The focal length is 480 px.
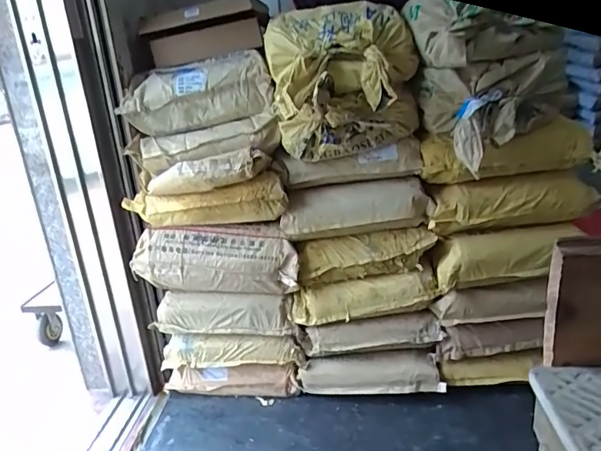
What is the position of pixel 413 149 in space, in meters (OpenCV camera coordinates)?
(0.304, -0.203, 1.275)

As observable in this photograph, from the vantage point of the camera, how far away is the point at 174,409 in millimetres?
1419

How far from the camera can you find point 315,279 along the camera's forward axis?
4.410 feet

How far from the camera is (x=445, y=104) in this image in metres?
1.277

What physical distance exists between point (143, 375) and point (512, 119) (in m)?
1.247

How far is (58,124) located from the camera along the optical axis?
1.223 meters

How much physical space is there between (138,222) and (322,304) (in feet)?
1.832

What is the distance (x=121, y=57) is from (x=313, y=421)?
110.1cm

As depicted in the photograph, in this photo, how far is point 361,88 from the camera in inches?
45.12

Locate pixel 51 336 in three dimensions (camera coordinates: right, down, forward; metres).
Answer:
(-0.975, 0.436, 1.863)

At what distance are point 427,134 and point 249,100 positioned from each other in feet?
1.546

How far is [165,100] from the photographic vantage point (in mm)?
1202

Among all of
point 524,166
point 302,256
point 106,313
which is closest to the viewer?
point 524,166

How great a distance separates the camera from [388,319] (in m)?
1.346

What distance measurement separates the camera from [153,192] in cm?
126.2

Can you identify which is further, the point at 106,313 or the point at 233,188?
the point at 106,313

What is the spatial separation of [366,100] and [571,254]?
85.7 cm

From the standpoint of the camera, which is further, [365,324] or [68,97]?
[365,324]

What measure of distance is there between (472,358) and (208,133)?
3.185ft

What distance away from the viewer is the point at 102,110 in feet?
3.986

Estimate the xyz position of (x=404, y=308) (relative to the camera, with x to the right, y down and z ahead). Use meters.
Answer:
(0.290, 0.231, 1.327)

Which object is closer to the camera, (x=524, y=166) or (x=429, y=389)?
(x=524, y=166)

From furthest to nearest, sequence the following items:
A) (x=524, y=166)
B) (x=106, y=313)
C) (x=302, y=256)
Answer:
(x=106, y=313)
(x=302, y=256)
(x=524, y=166)
